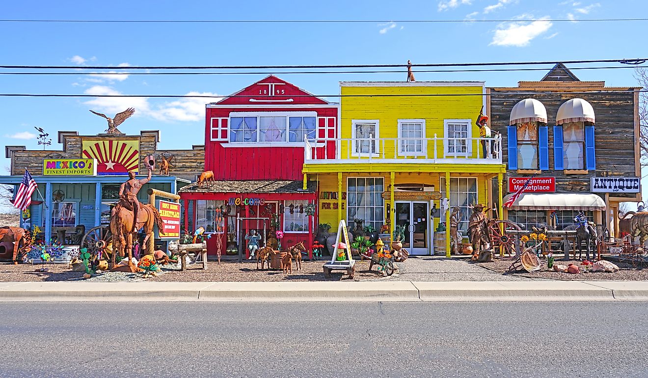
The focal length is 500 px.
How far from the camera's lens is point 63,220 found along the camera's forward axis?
819 inches

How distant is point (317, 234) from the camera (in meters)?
17.8

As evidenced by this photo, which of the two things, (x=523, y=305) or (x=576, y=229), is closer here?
(x=523, y=305)

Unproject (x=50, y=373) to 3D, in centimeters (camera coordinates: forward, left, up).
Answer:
(488, 268, -181)

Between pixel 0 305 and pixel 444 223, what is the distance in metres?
13.7

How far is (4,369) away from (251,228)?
13949mm

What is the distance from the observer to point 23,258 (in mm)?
15719

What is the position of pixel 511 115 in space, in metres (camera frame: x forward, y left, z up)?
(19.62, -7.41, 2.90)

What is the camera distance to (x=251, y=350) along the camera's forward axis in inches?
227

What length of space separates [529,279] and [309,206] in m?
7.48

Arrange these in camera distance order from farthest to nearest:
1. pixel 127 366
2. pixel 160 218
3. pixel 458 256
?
pixel 458 256 > pixel 160 218 > pixel 127 366

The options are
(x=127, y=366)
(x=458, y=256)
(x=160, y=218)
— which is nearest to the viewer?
(x=127, y=366)

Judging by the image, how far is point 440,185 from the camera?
1898 centimetres

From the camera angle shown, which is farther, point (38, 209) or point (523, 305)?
point (38, 209)

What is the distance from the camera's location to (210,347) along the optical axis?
591cm

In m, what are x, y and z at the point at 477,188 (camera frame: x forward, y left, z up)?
(19.11, -5.91, 0.01)

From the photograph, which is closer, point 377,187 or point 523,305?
point 523,305

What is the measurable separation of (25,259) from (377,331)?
533 inches

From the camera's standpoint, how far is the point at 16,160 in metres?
21.7

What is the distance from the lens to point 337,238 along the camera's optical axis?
11.9m

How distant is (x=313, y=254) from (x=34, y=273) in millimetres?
8236

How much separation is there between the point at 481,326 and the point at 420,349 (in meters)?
1.64

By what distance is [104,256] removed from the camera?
13.2 meters
